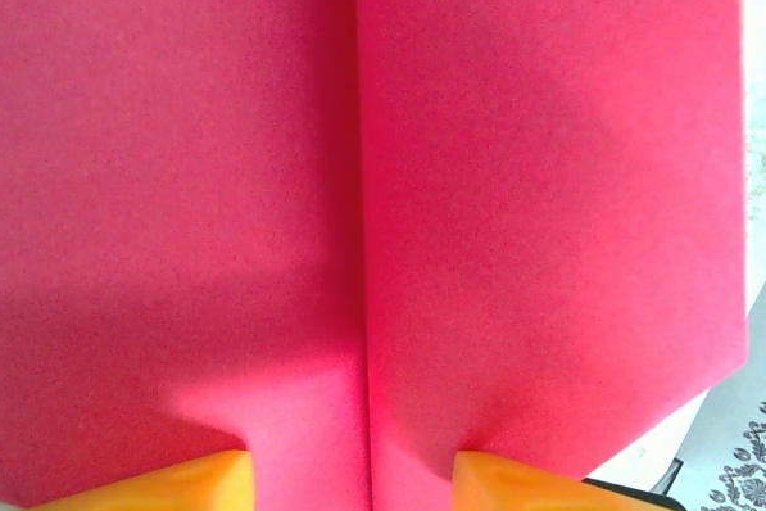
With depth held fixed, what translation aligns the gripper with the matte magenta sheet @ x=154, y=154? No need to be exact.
I'd say 1 inch left and 2 inches up.

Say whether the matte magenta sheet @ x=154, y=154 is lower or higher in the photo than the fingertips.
The matte magenta sheet @ x=154, y=154 is higher in the photo.

